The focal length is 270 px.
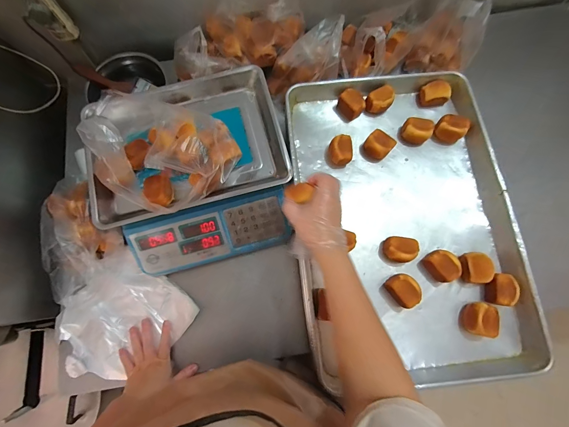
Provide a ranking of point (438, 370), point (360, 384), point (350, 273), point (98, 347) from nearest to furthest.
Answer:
point (360, 384) → point (350, 273) → point (438, 370) → point (98, 347)

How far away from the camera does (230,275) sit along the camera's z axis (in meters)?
0.613

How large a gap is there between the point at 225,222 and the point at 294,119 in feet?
0.923

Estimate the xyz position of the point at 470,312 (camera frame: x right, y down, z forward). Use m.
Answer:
(0.342, 0.182, 0.503)

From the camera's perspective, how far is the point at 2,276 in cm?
51.8

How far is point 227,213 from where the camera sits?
0.553m

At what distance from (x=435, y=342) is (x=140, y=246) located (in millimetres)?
612

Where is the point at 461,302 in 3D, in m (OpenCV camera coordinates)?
(0.340, 0.171, 0.526)

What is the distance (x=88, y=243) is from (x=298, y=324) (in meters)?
0.463

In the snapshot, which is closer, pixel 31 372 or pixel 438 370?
pixel 438 370

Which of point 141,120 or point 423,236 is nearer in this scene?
point 141,120

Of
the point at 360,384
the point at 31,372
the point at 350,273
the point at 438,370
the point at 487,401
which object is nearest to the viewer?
the point at 360,384

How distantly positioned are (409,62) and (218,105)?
0.513m

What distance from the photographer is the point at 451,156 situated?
1.990ft

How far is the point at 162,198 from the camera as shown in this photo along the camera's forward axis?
0.482m

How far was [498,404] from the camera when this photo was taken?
134.5 cm

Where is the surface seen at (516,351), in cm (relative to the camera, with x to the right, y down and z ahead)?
(42.1, 25.2, 50.0)

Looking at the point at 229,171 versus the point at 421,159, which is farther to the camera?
the point at 421,159

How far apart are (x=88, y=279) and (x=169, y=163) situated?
0.316m

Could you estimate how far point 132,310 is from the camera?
23.25 inches

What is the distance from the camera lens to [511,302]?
49.5cm

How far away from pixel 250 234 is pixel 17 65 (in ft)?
2.469

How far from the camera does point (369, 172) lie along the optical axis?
1.978 ft
